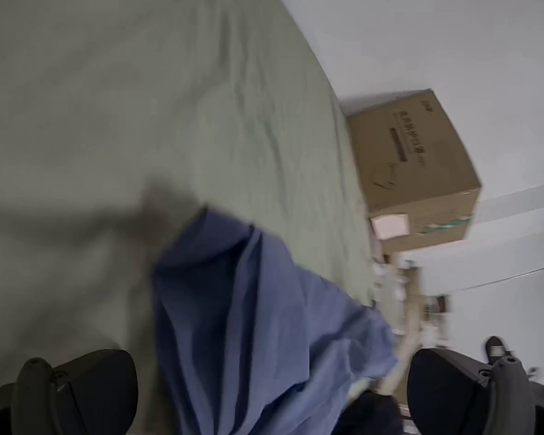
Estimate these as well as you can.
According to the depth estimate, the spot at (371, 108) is 1227 millimeters from the camera.
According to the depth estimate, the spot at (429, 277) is 2756 millimeters from the camera.
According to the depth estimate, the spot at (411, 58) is 953 millimeters from the camera.
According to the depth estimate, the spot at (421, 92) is 1111 millimeters from the camera.
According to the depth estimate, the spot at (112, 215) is 101 millimeters from the camera.
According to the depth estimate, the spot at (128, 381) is 70 millimeters from the camera.
